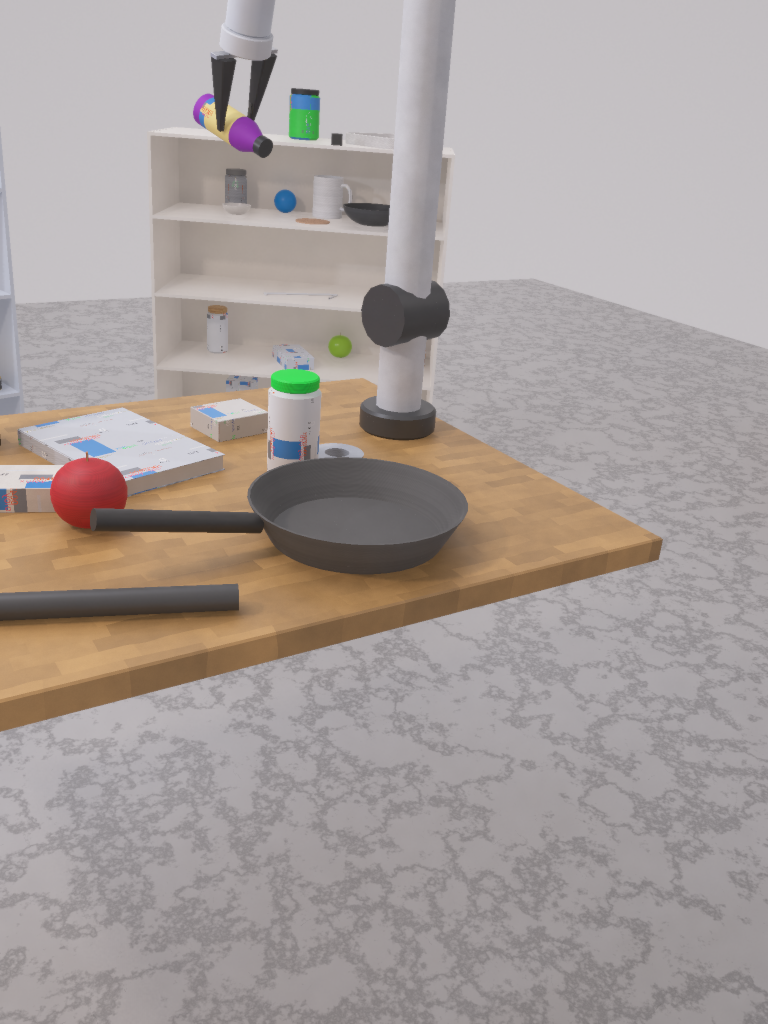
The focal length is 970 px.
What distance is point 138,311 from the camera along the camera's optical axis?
5320 mm

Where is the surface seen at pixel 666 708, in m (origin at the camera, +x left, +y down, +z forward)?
(-0.635, 0.442, 2.170)

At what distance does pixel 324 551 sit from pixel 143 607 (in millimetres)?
188

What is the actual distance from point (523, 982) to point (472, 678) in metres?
0.824

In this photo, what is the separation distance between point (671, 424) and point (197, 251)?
2.157 metres

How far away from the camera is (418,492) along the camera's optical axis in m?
1.132

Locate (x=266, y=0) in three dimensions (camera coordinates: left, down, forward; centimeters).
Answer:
(16.5, -72.0, 135.9)

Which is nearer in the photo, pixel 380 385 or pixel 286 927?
pixel 380 385

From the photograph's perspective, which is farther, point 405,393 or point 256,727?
point 256,727

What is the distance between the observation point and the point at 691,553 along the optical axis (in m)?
2.932

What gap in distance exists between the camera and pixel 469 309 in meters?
5.975

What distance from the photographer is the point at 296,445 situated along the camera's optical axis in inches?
45.82

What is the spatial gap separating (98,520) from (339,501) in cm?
32.2

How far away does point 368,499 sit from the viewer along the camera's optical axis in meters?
1.150

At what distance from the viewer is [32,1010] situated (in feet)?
4.506

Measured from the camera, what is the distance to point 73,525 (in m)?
1.020

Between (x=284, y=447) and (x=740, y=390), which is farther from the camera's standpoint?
(x=740, y=390)
